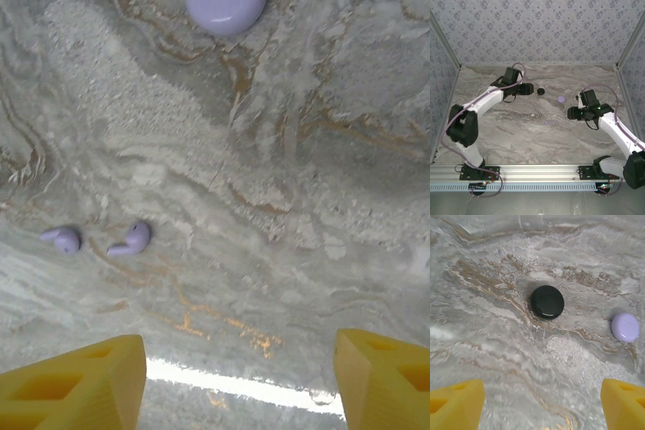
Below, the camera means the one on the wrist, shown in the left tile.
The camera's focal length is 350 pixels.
### How far must the arm move sideways so the gripper is aligned with the lilac earbuds at pixel (131, 239) in centimeters?
6.6 centimetres to the left.

### Distance the end effector must still advance to draw level with the lilac earbuds at pixel (131, 239) in centimeters?
12.4 centimetres.

